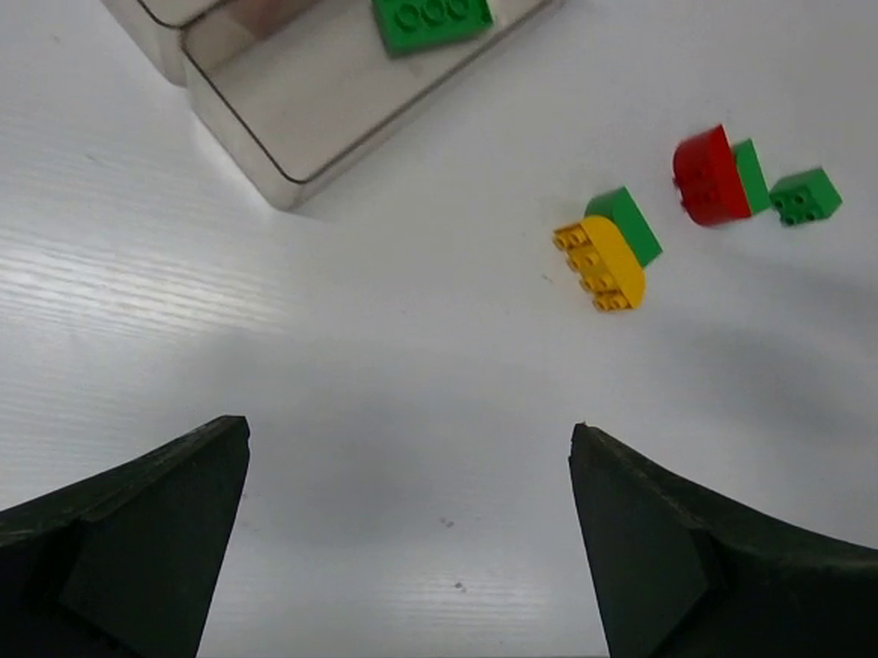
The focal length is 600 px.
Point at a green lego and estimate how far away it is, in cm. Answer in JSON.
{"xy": [804, 197], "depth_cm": 40.1}
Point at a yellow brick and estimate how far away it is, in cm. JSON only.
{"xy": [597, 248], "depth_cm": 34.5}
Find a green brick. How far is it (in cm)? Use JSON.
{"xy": [410, 23], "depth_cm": 31.9}
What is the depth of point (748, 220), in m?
0.42
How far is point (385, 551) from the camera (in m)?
0.34
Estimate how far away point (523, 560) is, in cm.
37.2
